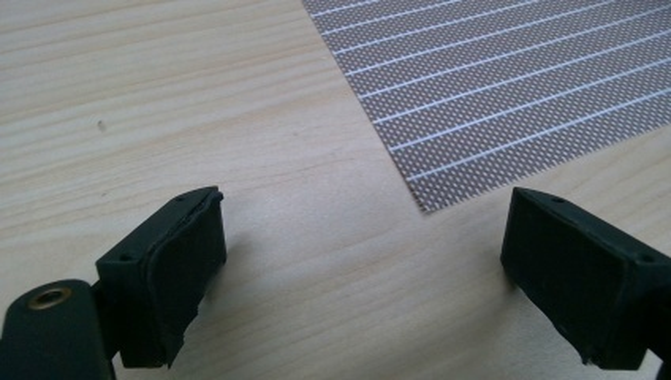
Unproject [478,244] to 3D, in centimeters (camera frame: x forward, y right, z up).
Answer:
(10.2, 4.3, -1.6)

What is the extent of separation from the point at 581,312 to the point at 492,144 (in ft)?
0.218

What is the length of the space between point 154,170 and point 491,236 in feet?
0.361

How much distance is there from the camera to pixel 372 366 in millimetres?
87

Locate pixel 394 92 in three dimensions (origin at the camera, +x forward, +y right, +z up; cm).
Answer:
(13.0, 2.2, 3.7)

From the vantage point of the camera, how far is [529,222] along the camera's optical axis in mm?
79

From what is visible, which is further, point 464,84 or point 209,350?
point 464,84

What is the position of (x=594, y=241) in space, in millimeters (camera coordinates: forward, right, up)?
(63, 48, -9)

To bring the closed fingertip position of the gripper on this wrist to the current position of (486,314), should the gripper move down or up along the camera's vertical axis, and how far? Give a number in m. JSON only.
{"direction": "down", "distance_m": 0.026}

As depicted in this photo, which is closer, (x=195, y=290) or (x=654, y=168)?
(x=195, y=290)

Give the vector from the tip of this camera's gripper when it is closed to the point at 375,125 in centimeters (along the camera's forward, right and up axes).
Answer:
(0.9, 0.5, 3.0)

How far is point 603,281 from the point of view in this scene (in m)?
0.061

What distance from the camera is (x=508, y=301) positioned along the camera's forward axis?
0.095 m

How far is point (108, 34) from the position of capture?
14.6 cm

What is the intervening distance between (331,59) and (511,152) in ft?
0.252

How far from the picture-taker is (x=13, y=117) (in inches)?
4.90

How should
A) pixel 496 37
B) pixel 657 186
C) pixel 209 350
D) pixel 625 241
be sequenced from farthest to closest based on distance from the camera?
1. pixel 496 37
2. pixel 657 186
3. pixel 209 350
4. pixel 625 241

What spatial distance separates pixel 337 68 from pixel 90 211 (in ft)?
0.326

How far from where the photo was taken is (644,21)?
149mm

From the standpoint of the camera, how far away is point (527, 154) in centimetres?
11.7

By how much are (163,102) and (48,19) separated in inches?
3.09

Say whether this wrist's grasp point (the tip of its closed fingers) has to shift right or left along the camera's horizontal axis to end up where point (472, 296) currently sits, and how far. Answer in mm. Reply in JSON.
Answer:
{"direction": "right", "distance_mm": 29}

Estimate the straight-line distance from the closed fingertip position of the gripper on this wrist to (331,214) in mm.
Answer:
13

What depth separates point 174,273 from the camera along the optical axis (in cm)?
6.6

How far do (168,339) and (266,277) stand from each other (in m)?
0.036

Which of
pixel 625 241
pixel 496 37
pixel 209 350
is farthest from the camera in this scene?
pixel 496 37

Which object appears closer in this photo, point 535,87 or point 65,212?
point 65,212
